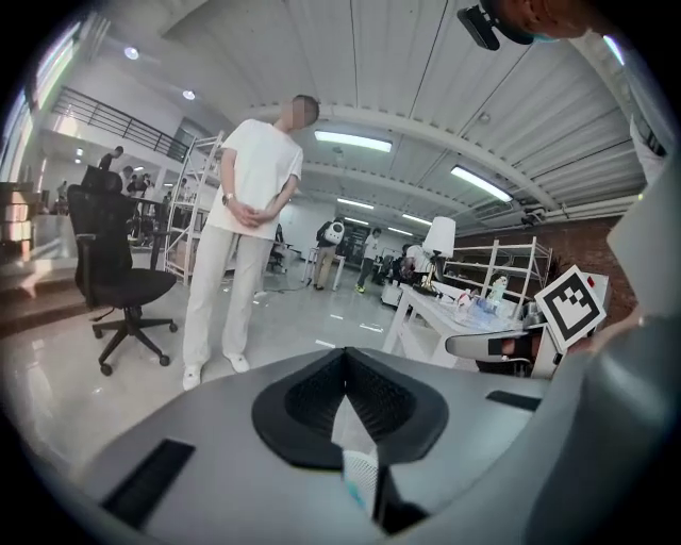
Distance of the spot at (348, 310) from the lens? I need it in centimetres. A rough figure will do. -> About 254 centimetres
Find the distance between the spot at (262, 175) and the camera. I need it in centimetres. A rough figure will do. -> About 68 centimetres
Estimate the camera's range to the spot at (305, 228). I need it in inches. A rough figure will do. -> About 214 inches
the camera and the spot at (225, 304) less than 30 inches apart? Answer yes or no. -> No
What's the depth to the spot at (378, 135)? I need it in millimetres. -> About 2167 millimetres
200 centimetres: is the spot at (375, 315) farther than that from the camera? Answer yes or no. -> Yes
